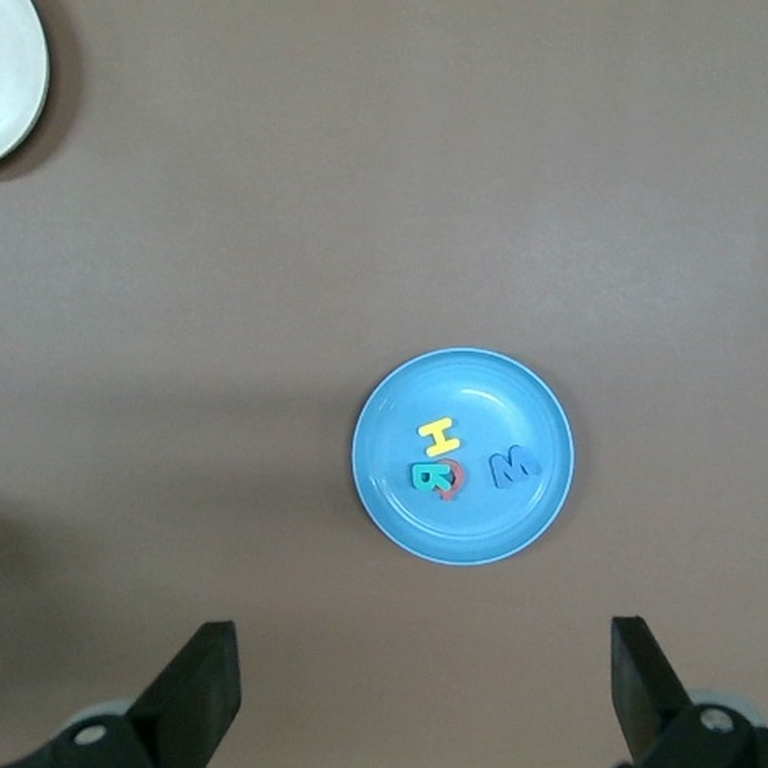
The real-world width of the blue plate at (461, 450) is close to 0.197 m.
